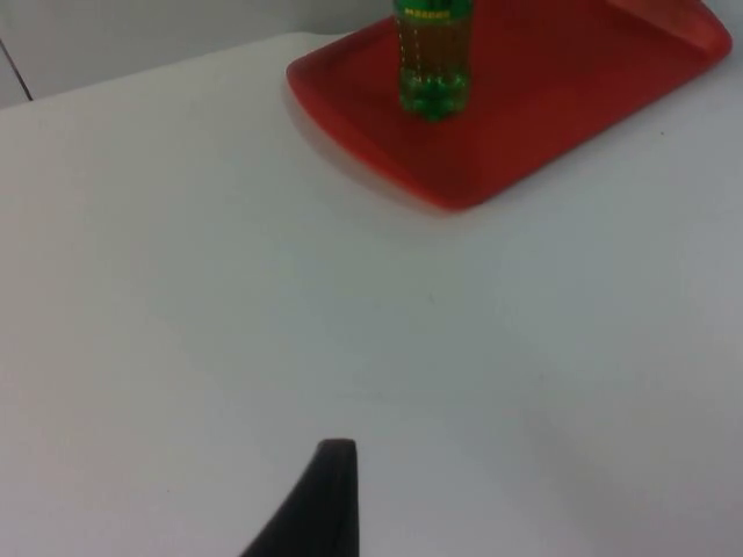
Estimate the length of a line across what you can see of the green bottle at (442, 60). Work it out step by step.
True span ≈ 5.8 cm
Endpoints: (399, 60), (468, 60)
Span in pixels = 468 - 399 = 69 px
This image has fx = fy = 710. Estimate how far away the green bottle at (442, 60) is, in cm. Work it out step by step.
Distance from the camera = focal length × true span / span in pixels = 710 × 5.8 / 69 = 59.7 cm
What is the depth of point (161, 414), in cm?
45.8
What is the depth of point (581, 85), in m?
0.65
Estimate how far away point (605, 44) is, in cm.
69.3
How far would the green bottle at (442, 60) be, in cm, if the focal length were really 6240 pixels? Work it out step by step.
Distance from the camera = focal length × true span / span in pixels = 6240 × 5.8 / 69 = 524.5 cm
